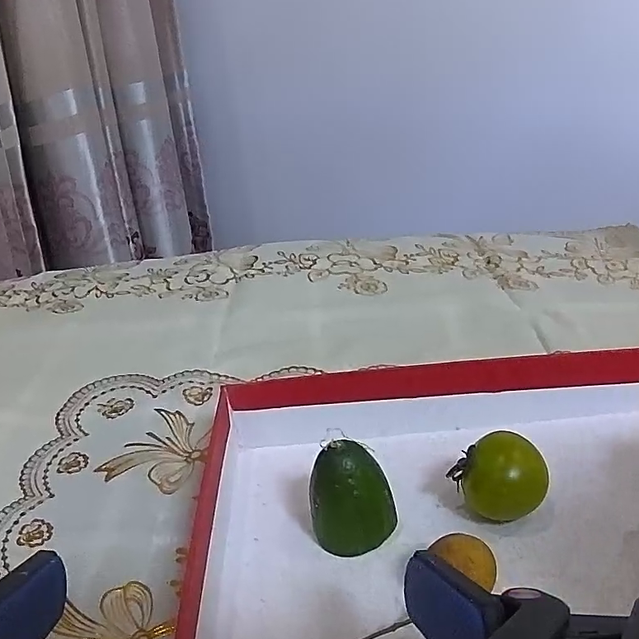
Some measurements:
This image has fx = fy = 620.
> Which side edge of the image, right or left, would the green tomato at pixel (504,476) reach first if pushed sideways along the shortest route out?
Right
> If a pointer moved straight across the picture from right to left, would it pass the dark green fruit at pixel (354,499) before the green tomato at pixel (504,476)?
No
